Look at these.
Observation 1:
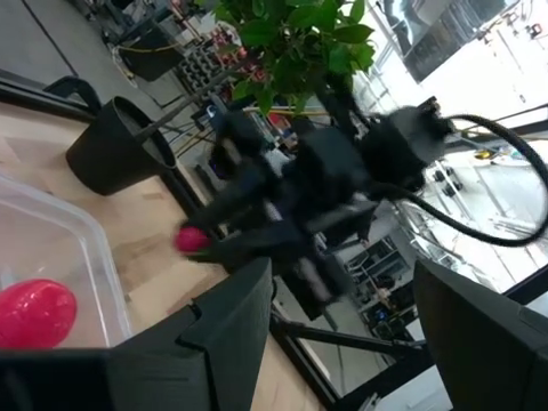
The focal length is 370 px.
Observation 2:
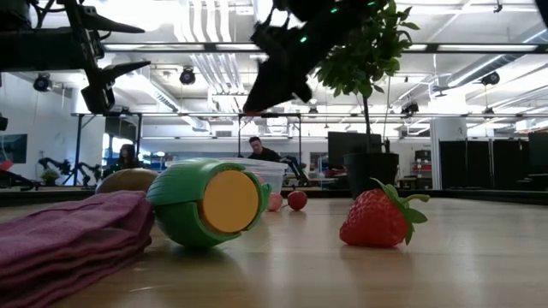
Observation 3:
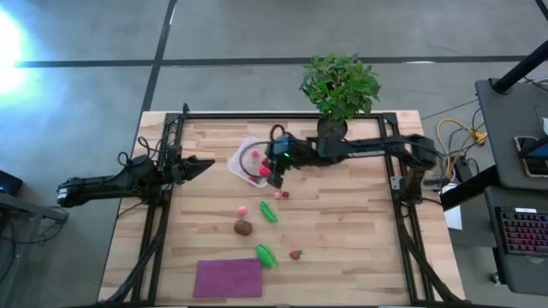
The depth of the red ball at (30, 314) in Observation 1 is 264 mm.
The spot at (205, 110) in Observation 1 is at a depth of 1196 mm.
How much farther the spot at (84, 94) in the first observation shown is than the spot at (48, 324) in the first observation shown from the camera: 329 mm.
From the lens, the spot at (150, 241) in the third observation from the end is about 567 mm away.
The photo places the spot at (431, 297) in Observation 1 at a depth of 89 mm.
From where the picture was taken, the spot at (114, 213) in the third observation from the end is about 527 mm away.
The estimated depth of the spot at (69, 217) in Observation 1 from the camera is 323 mm.
